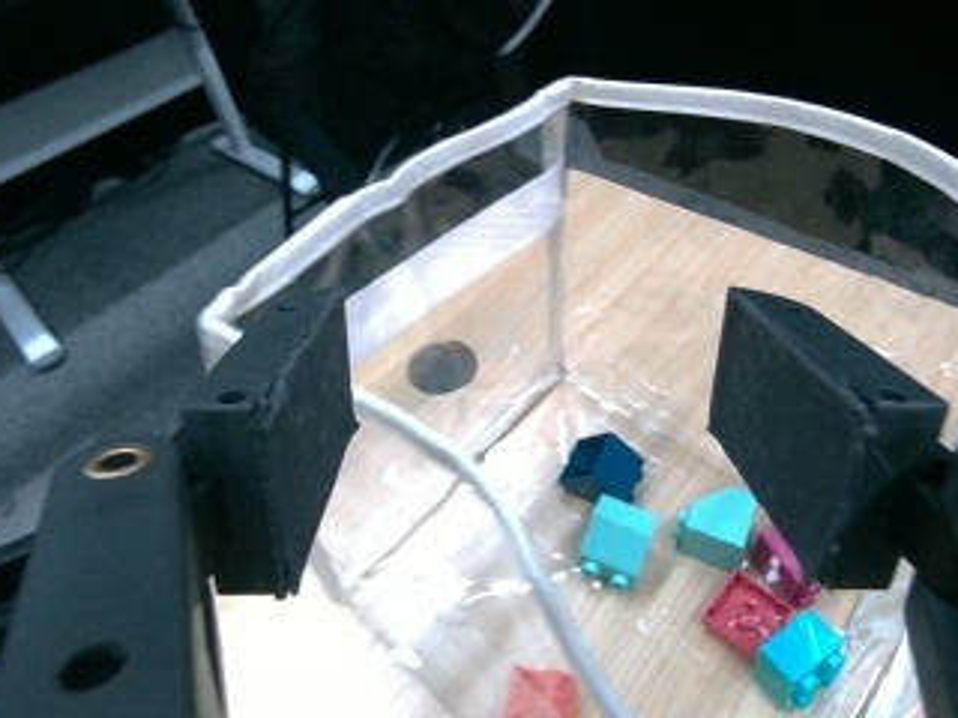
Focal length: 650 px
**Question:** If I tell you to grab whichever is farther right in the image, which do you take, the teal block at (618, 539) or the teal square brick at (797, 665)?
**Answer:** the teal square brick

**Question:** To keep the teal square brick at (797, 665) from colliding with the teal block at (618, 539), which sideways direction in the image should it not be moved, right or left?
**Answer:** left

